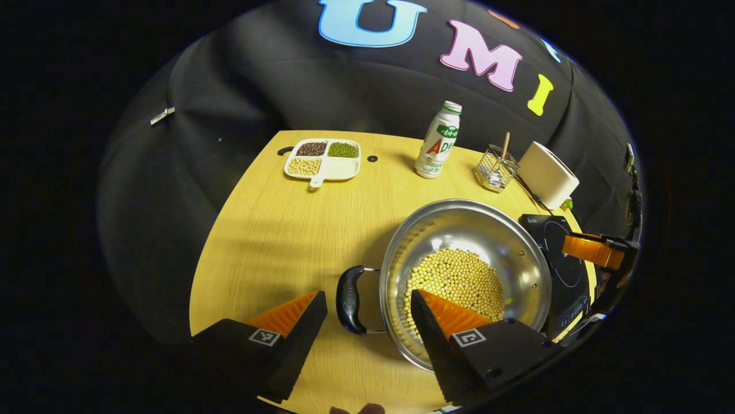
Operator: What is the depth value of pixel (314, 180)?
Robot: Approx. 32.0 cm.
Operator: Could you estimate how far pixel (255, 250) is from the camera?
Robot: Approx. 23.1 cm.
Operator: I want the one farther from the camera, the worktop @ (286, 230) or pixel (254, 253).
Robot: The worktop @ (286, 230).
Operator: Give me the depth of pixel (362, 127).
Robot: Approx. 55.8 cm.
Operator: quick check: pixel (387, 294) or pixel (491, 307) closer to cam?
Robot: Pixel (387, 294).
Operator: What's the spatial distance between the worktop @ (286, 230) and pixel (491, 307)?
Robot: Approx. 35.6 cm.
Operator: What's the distance between pixel (405, 210) and pixel (254, 253)?
Robot: Approx. 26.6 cm.
